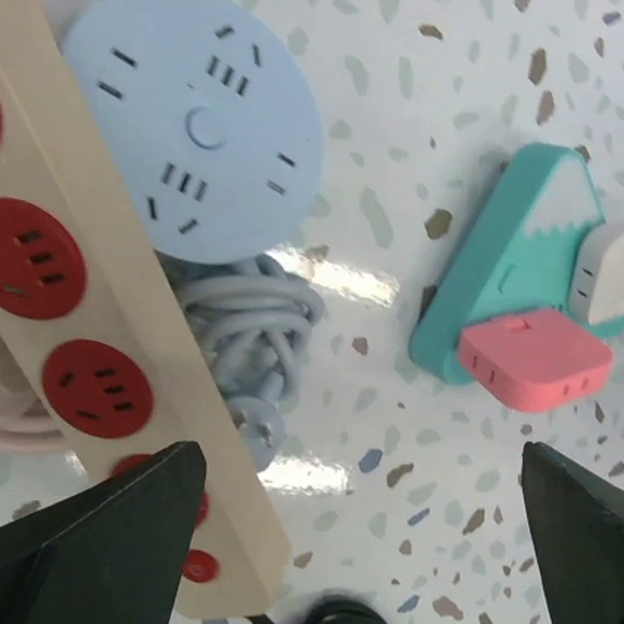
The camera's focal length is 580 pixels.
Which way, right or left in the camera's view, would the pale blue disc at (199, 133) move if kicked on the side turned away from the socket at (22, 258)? left
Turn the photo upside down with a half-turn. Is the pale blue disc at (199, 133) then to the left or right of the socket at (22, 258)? left
